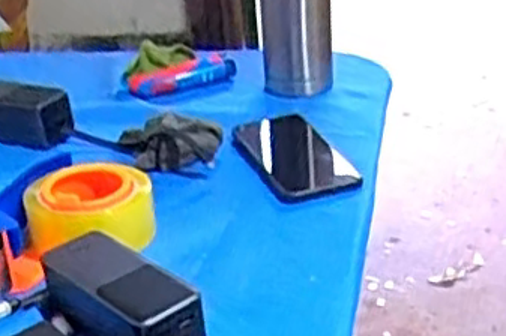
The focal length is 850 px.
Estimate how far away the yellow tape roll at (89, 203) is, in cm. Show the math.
Opposite edges: (23, 206), (154, 207)
True size ≈ 11.0 cm
Size in pixels = √((154 − 23)² + (207 − 206)²) = 131 px
Distance = focal length × true size / size in pixels = 850 × 11.0 / 131 = 71.4 cm
